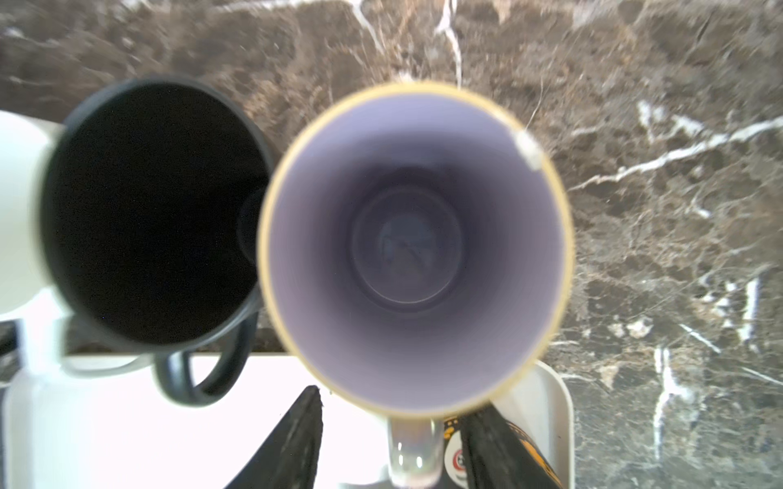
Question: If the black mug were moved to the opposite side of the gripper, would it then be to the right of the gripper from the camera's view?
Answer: yes

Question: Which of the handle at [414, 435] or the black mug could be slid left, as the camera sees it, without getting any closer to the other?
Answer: the black mug

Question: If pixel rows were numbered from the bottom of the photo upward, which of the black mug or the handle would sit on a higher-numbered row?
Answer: the black mug

